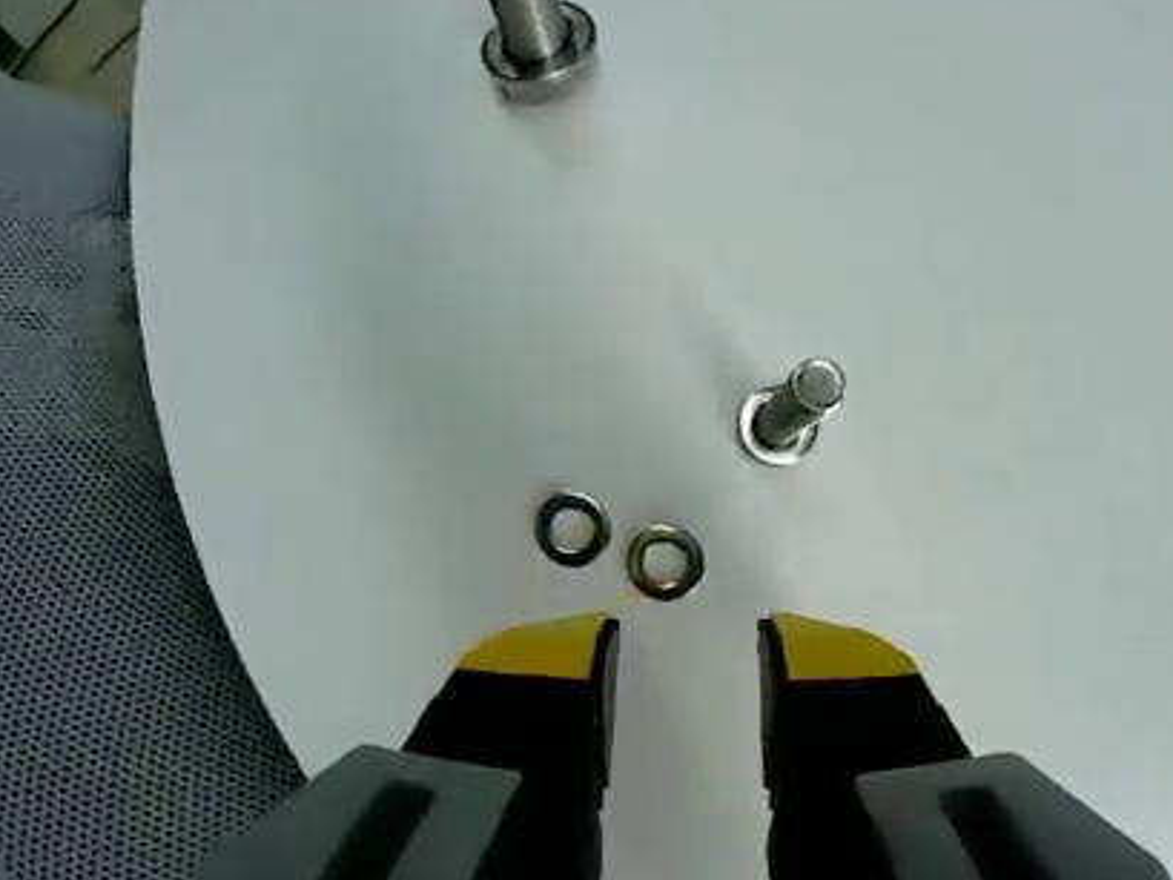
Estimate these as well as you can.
Prompt: what depth is the washer located at 563,500 at
Give it in inches.
Response: The depth at the washer located at 563,500 is 6.0 inches.

Prompt: Let's figure out how wide the washer located at 563,500 is. Give it in inches.
Response: The washer located at 563,500 is roughly 0.8 inches across.

Prompt: Estimate how far from the lens the grey threaded steel stud located at 543,38 is. Give it in inches.
Response: The grey threaded steel stud located at 543,38 has a depth from the camera of 6.3 inches.

Prompt: If you measured straight from the washer located at 563,500 to the grey threaded steel stud located at 543,38 with a ruler, what would you get? Give it in inches.
Response: The washer located at 563,500 and the grey threaded steel stud located at 543,38 are 5.2 inches apart.

